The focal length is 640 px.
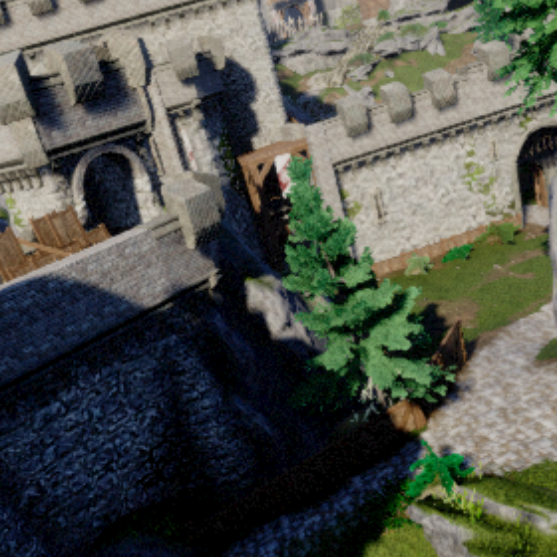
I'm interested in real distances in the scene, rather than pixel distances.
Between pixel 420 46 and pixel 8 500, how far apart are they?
69675mm

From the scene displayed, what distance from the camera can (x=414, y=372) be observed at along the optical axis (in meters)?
21.2

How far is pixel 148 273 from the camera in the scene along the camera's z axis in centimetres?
2179

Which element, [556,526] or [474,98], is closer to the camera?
[556,526]

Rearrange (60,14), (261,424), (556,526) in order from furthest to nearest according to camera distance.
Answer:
(60,14) → (261,424) → (556,526)

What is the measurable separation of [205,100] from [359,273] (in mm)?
23093

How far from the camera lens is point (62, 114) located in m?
23.8

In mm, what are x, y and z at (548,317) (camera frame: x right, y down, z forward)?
(13205, 1974, 32262)

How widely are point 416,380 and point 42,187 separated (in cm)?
1572

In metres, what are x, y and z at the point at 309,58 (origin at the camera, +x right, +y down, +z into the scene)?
(3.42, -25.94, 77.01)

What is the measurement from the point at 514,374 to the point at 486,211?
75.1 feet

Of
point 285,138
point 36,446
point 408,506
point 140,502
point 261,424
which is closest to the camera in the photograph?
point 408,506

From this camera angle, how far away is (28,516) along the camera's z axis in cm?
1955

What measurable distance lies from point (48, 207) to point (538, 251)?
1182 inches

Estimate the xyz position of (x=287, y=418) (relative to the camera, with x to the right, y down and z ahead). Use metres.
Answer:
(0.29, 5.53, 24.84)

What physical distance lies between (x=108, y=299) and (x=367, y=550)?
1114 centimetres

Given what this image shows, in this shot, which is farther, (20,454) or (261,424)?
(261,424)

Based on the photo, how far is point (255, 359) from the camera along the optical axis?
2472 cm

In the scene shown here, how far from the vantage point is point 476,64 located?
41856 millimetres

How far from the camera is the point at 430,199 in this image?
144 ft

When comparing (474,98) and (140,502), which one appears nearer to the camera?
(140,502)

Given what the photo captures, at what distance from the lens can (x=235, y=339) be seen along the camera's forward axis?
2443 cm

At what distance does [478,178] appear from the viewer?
44.3 metres
